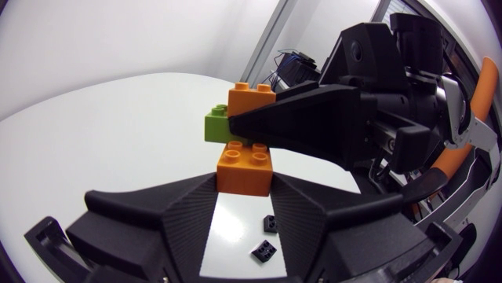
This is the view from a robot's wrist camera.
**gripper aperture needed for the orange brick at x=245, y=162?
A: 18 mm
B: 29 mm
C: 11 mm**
B

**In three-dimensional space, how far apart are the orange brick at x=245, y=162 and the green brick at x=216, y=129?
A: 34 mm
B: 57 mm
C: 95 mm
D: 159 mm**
A

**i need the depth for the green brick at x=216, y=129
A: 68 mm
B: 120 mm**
B

